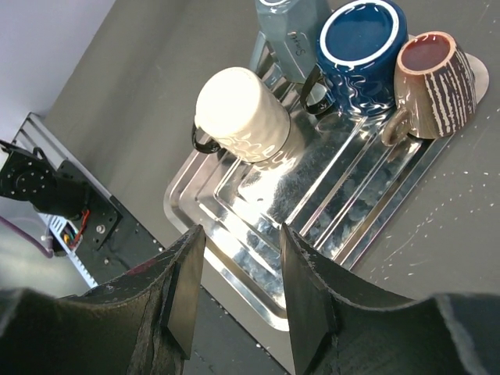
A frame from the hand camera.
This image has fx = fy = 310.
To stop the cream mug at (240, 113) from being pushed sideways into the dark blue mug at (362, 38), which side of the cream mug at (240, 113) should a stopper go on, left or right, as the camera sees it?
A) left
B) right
B

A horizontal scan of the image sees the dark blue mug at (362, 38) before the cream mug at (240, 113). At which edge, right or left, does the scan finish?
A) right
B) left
B

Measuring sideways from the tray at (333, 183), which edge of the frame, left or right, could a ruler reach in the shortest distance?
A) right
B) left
A

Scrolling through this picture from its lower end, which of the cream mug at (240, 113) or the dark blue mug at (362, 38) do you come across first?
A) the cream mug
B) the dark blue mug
A

